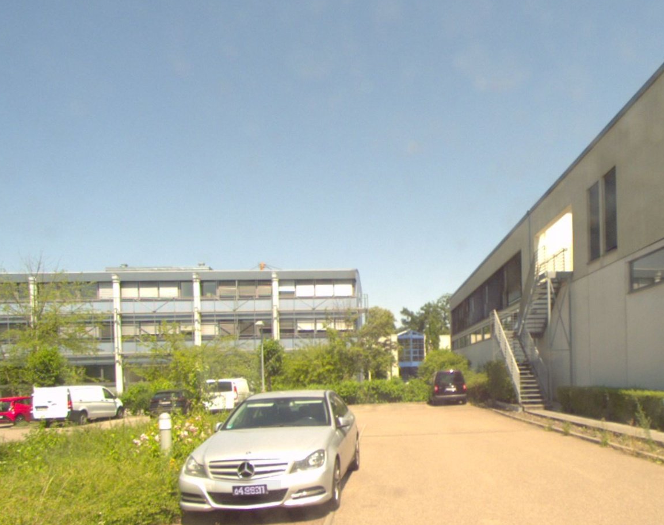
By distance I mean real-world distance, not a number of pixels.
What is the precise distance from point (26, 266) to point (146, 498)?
3507cm

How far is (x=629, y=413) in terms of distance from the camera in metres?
11.5

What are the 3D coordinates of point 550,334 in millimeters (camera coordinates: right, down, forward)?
(8352, 2567, 18824)

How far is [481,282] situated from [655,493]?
32350mm

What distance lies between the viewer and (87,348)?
121ft

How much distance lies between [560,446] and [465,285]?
34882mm

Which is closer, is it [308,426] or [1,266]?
[308,426]

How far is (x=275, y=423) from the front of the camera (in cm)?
873

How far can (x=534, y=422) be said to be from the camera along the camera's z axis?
15.3 m

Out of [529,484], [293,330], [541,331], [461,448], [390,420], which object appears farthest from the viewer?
[293,330]

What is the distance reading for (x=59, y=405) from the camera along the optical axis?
2568 cm

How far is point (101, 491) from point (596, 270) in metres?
15.9

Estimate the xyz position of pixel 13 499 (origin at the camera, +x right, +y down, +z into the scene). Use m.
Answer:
(-3.52, 2.67, 6.16)

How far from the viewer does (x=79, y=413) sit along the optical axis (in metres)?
26.0

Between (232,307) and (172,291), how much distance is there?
4.74 m

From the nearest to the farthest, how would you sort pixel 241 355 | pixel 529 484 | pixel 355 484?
pixel 529 484 < pixel 355 484 < pixel 241 355

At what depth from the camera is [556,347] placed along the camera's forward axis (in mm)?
20639

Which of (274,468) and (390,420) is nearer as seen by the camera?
(274,468)

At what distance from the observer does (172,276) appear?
44073mm

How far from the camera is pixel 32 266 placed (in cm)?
3849

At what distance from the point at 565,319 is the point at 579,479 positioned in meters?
13.8

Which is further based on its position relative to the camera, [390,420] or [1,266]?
[1,266]

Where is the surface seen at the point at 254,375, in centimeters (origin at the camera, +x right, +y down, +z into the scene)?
(-462, 697, 3302)
